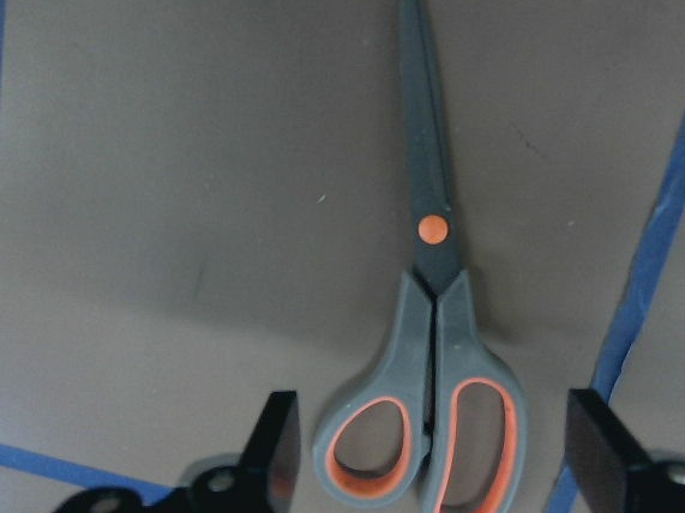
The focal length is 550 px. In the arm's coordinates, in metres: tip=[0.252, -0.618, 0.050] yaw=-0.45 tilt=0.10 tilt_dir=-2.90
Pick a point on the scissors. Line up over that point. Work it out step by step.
Scissors: at (436, 342)
Where the gripper would land: (430, 393)
Gap right in the image ≈ 0.002 m
Gap up in the image ≈ 0.017 m
Image right, in the arm's axes = (cos(yaw), sin(yaw)) = (cos(-0.45), sin(-0.45)) = (0.900, -0.435)
Image up, in the arm's axes = (-sin(yaw), cos(yaw)) = (0.435, 0.900)
Move = gap right * image right + gap up * image up = 0.002 * (0.900, -0.435) + 0.017 * (0.435, 0.900) = (0.009, 0.014) m
Target = tip + move = (0.252, -0.618) + (0.009, 0.014) = (0.261, -0.604) m
Distance to move = sqrt(0.009^2 + 0.014^2) = 0.017 m
Lined up before the move (within 0.02 m)? 0.017 < 0.02, so yes
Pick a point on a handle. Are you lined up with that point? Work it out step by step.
Handle: at (464, 363)
Where the gripper would land: (430, 393)
Gap right in the image ≈ 0.012 m
Gap up in the image ≈ 0.011 m
Image right, in the arm's axes = (cos(yaw), sin(yaw)) = (cos(-0.45), sin(-0.45)) = (0.900, -0.435)
Image up, in the arm's axes = (-sin(yaw), cos(yaw)) = (0.435, 0.900)
Move = gap right * image right + gap up * image up = 0.012 * (0.900, -0.435) + 0.011 * (0.435, 0.900) = (0.016, 0.005) m
Target = tip + move = (0.252, -0.618) + (0.016, 0.005) = (0.268, -0.613) m
Distance to move = sqrt(0.016^2 + 0.005^2) = 0.017 m
Lined up (within 0.02 m)? 0.017 < 0.02, so yes
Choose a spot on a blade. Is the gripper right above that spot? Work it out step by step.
Blade: at (438, 265)
Where the gripper would land: (430, 393)
Gap right in the image ≈ 0.002 m
Gap up in the image ≈ 0.046 m
Image right, in the arm's axes = (cos(yaw), sin(yaw)) = (cos(-0.45), sin(-0.45)) = (0.900, -0.435)
Image up, in the arm's axes = (-sin(yaw), cos(yaw)) = (0.435, 0.900)
Move = gap right * image right + gap up * image up = 0.002 * (0.900, -0.435) + 0.046 * (0.435, 0.900) = (0.022, 0.041) m
Target = tip + move = (0.252, -0.618) + (0.022, 0.041) = (0.274, -0.577) m
Distance to move = sqrt(0.022^2 + 0.041^2) = 0.047 m
Lined up (within 0.02 m)? 0.047 >= 0.02, so no
